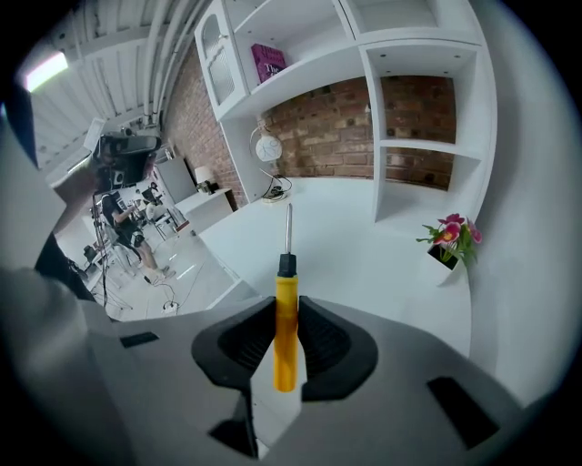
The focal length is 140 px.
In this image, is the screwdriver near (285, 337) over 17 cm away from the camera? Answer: No
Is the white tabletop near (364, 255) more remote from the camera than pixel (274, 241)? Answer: No
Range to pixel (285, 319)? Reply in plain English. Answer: 10.2 cm from the camera.
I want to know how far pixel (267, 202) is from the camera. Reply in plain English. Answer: Somewhere near 79.3 cm.
